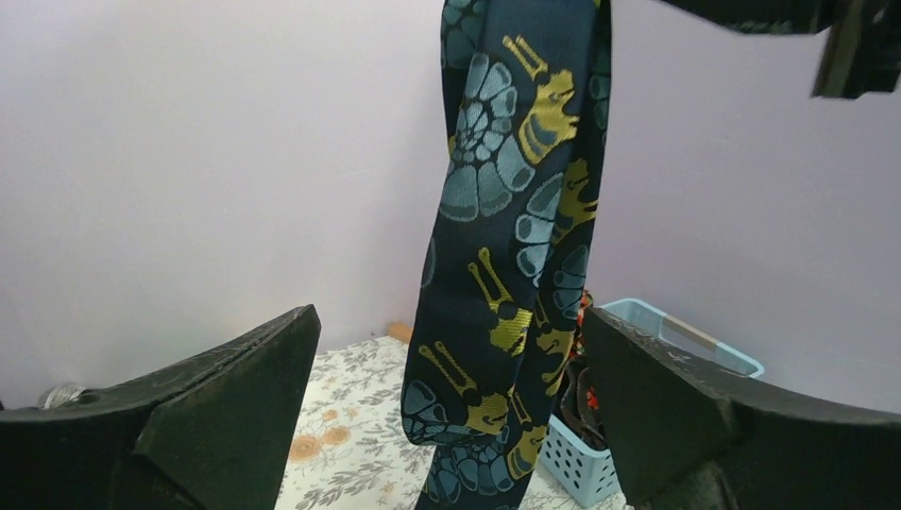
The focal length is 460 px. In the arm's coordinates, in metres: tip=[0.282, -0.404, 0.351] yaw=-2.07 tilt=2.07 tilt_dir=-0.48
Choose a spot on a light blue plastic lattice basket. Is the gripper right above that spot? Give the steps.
Light blue plastic lattice basket: pixel (580, 466)
Spot straight below the gripper: (446, 317)
Gap right in the picture ≈ 0.138 m
Gap up in the picture ≈ 0.208 m (measured parallel to the ground, though from here the point appears below the landing spot)
Picture right, in the arm's axes = (cos(yaw), sin(yaw)) = (cos(-2.07), sin(-2.07)) = (-0.479, -0.878)
Picture up, in the arm's axes = (-sin(yaw), cos(yaw)) = (0.878, -0.479)
Move = gap right × picture right + gap up × picture up = 0.138 × (-0.479, -0.878) + 0.208 × (0.878, -0.479) = (0.117, -0.221) m
New position = tip + move = (0.282, -0.404) + (0.117, -0.221) = (0.399, -0.625) m
Distance to move = √(0.117² + (-0.221)²) = 0.250 m
Lined up (within 0.02 m)? 0.250 ≥ 0.02, so no
